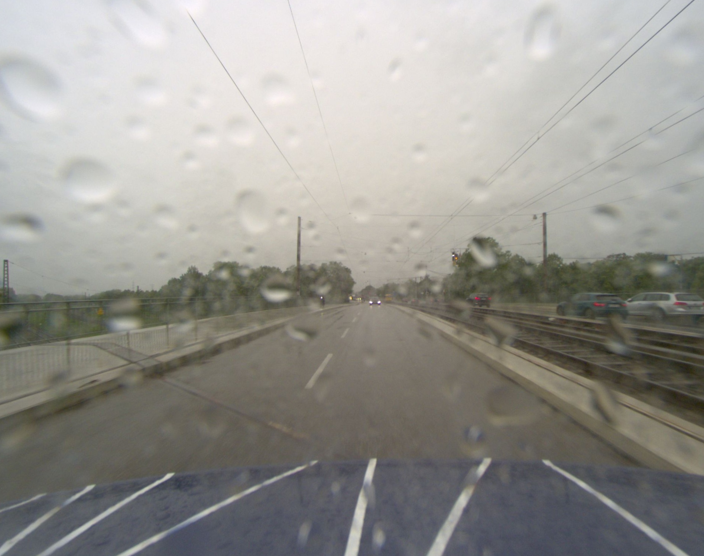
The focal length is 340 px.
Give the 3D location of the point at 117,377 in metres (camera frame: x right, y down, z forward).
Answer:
(-4.27, 1.84, 6.46)

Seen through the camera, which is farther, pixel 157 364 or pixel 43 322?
pixel 43 322

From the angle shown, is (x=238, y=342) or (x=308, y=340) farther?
(x=308, y=340)

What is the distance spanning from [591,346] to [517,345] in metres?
2.01

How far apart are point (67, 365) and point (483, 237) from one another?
74984 millimetres

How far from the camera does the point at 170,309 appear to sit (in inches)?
610

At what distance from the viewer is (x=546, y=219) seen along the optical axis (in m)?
40.5

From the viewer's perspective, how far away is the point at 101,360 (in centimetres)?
811

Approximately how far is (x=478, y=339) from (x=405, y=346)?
2.05 metres

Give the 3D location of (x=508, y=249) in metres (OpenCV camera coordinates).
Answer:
(34.54, -6.17, 71.94)

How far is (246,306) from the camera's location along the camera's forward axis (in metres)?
24.4

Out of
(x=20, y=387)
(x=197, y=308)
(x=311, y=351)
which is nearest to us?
(x=20, y=387)

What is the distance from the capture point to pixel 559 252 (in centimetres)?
7588

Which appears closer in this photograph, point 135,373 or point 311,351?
point 135,373

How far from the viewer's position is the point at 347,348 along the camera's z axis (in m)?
9.75

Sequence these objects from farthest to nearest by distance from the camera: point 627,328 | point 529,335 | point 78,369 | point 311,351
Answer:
point 627,328
point 529,335
point 311,351
point 78,369

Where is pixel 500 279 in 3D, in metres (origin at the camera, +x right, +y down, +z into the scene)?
(30.49, 0.27, 66.72)

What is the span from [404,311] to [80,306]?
732 inches

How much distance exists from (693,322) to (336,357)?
18411 mm

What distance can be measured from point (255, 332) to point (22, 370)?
6.51 m

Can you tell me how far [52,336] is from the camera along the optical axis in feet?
32.7

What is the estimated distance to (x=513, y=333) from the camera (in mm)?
11151

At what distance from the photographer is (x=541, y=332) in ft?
35.9
